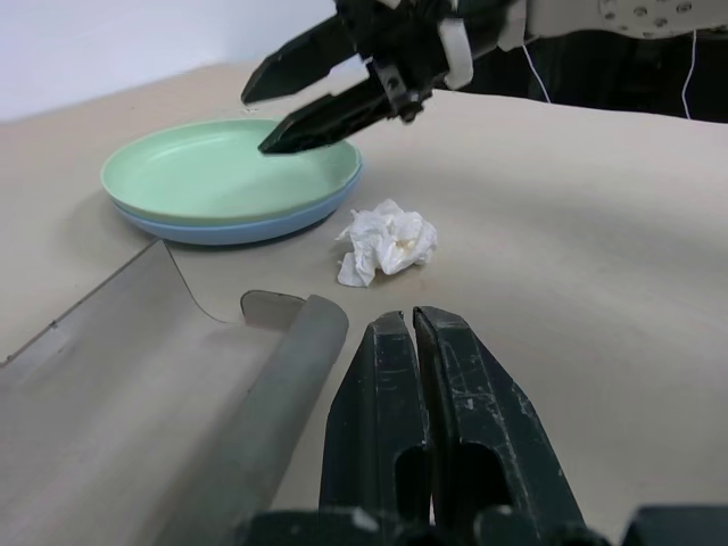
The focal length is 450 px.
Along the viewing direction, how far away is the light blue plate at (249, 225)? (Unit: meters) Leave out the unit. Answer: 0.278
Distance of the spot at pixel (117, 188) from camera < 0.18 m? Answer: No
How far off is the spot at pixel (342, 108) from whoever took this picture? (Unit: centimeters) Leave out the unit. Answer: 23.6
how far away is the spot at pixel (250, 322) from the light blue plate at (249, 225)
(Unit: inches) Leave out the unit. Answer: 2.9
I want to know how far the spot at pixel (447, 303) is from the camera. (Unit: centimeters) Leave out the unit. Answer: 24.4
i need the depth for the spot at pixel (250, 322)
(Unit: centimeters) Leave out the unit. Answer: 23.1
